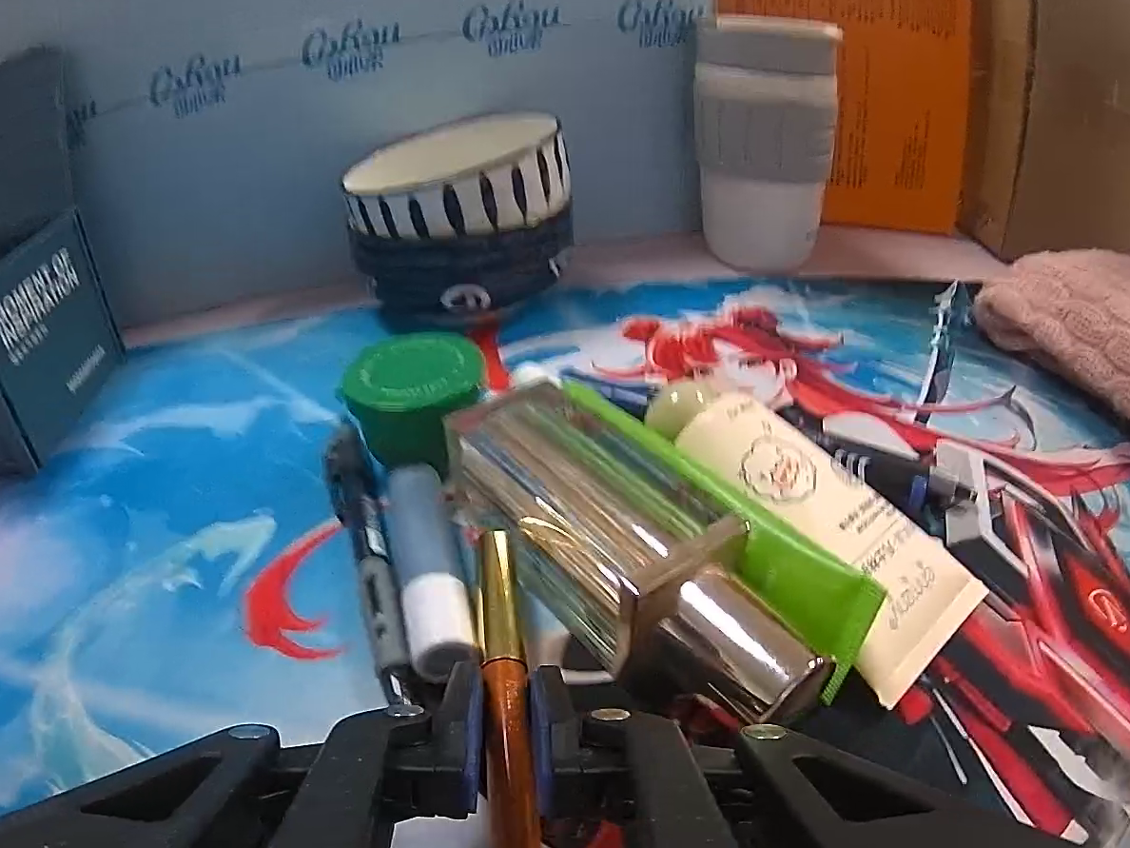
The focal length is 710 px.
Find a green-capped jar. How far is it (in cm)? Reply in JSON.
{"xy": [412, 400], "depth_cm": 23.0}
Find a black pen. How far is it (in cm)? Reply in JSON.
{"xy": [364, 528], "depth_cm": 22.3}
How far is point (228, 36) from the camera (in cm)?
29.9
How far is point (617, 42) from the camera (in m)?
0.336
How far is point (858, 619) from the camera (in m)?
0.152
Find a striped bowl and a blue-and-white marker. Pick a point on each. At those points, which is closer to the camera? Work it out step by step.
Striped bowl: at (464, 205), depth ≈ 28.5 cm
Blue-and-white marker: at (426, 576), depth ≈ 19.3 cm
Comparison: 19.3 < 28.5
Closer: blue-and-white marker
